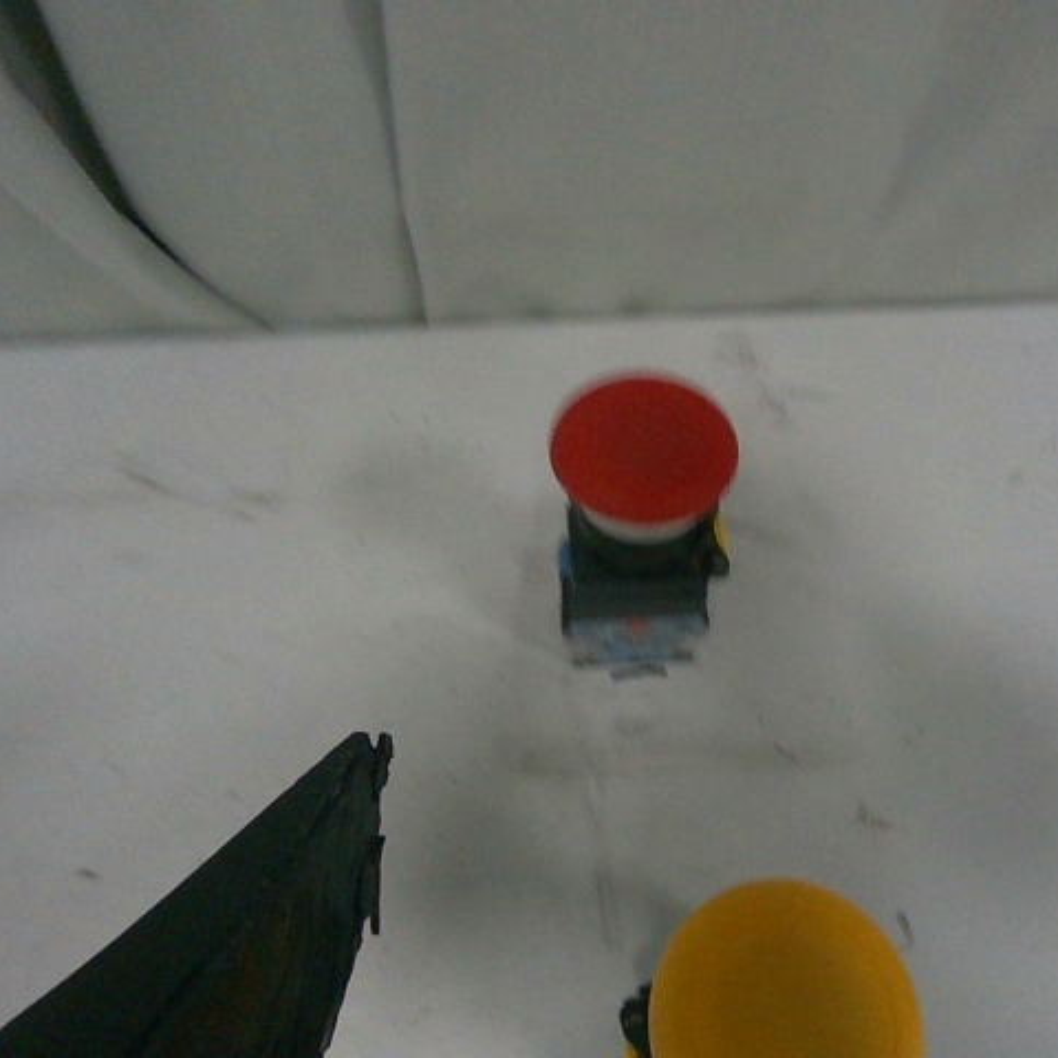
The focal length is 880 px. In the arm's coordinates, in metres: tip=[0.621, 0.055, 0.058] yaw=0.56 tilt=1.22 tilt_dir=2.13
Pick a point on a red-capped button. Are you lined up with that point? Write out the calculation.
Red-capped button: at (642, 452)
Where the gripper would land if it went straight down: (660, 980)
Offset right in the image ~ -0.008 m
Offset up in the image ~ 0.078 m
Image right, in the arm's axes = (cos(yaw), sin(yaw)) = (cos(0.56), sin(0.56)) = (0.847, 0.531)
Image up, in the arm's axes = (-sin(yaw), cos(yaw)) = (-0.531, 0.847)
Move = offset right * image right + offset up * image up = -0.008 * (0.847, 0.531) + 0.078 * (-0.531, 0.847) = (-0.048, 0.062) m
Target = tip + move = (0.621, 0.055) + (-0.048, 0.062) = (0.573, 0.117) m
Length of the move = sqrt((-0.048)**2 + 0.062**2) = 0.078 m
Lined up (within 0.02 m)? 0.078 >= 0.02, so no
